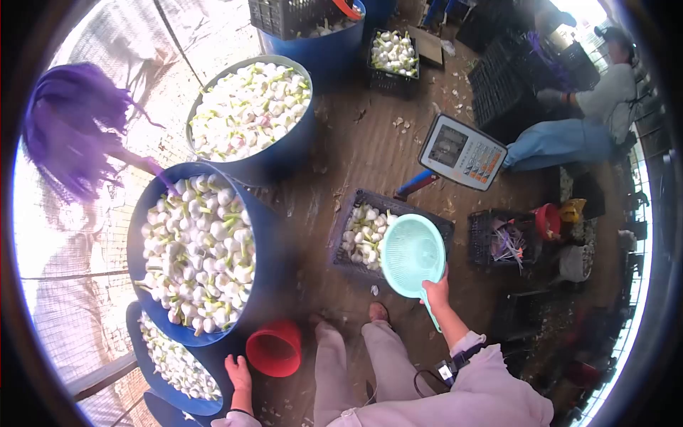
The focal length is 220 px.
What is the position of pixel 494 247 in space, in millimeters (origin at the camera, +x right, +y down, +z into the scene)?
(861, 241, 1031)

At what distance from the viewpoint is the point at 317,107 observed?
116.5 cm

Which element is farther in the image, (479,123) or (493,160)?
(479,123)

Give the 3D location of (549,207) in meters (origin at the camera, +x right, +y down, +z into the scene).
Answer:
(1.400, 0.014, 1.004)

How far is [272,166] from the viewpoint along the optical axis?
109.1cm

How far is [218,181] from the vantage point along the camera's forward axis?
0.62 meters

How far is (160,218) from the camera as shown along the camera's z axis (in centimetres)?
57.9

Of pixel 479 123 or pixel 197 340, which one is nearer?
pixel 197 340

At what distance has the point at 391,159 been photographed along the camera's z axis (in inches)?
45.63

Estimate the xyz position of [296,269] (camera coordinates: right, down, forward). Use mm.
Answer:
(-238, 307, 1004)

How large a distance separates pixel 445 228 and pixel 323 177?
64.2 cm

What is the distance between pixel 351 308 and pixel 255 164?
88.9 centimetres

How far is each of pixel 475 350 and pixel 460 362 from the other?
4.1cm

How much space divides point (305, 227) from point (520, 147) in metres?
1.36

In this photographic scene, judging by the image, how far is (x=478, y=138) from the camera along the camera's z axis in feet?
1.57

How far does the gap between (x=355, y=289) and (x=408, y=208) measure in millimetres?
471

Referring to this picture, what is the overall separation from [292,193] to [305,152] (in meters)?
0.22

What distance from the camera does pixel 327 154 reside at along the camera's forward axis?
3.717ft

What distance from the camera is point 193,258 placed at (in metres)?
0.60

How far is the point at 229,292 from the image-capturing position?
1.915 feet
